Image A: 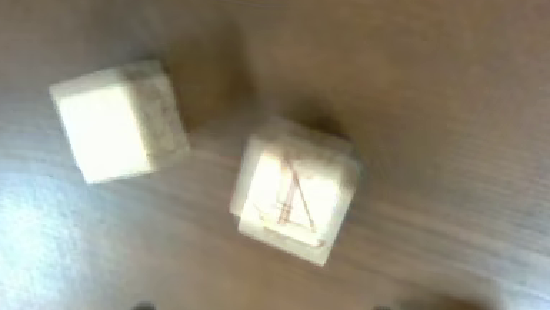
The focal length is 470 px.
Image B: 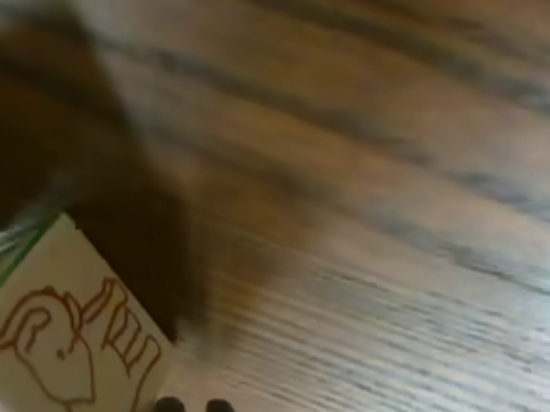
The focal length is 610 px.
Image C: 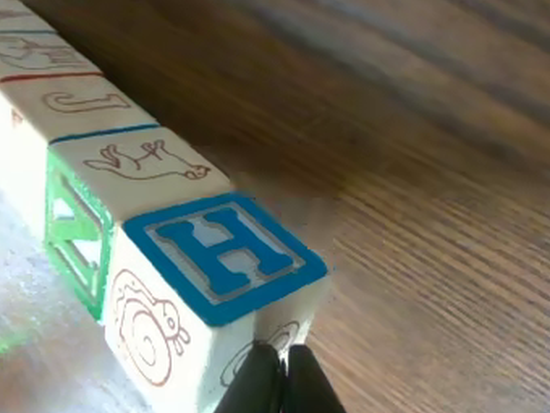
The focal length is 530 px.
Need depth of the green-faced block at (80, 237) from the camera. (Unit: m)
0.110 meters
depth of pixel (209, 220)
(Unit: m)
0.105 meters
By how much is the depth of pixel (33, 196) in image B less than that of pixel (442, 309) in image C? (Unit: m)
0.027 meters
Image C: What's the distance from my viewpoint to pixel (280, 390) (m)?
0.081 meters
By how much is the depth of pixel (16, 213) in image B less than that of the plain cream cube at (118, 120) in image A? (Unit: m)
0.061 meters
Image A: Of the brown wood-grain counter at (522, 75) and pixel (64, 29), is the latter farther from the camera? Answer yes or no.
yes
